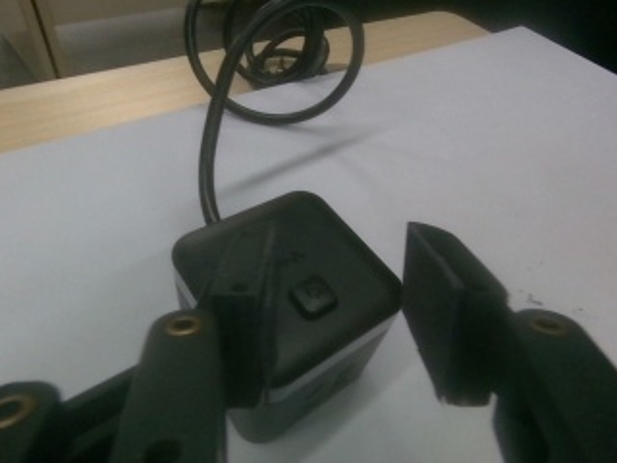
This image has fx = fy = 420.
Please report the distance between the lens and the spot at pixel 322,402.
160 millimeters

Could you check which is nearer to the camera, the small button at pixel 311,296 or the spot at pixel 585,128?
the small button at pixel 311,296

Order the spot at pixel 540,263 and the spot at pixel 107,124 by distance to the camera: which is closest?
the spot at pixel 540,263

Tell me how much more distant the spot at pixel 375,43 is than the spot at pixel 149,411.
373 millimeters

